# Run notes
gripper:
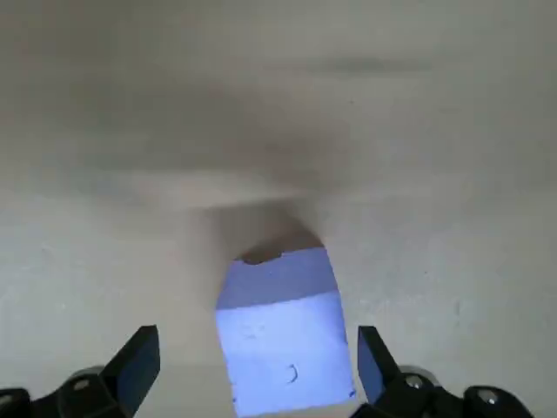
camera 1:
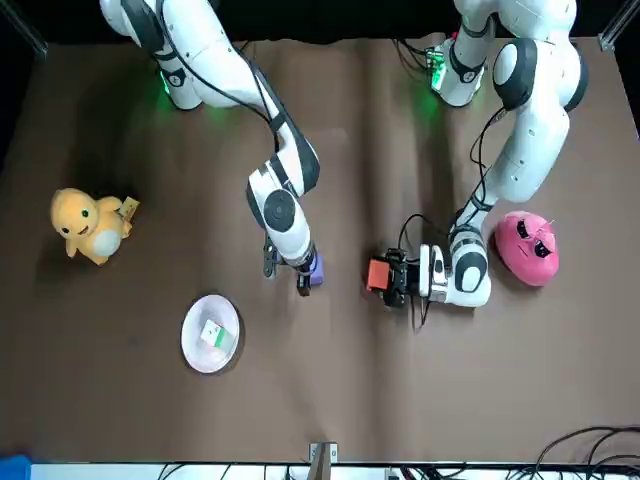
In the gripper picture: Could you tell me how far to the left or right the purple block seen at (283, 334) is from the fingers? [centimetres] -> 1.0 right
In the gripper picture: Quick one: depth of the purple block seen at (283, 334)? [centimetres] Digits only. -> 14.3
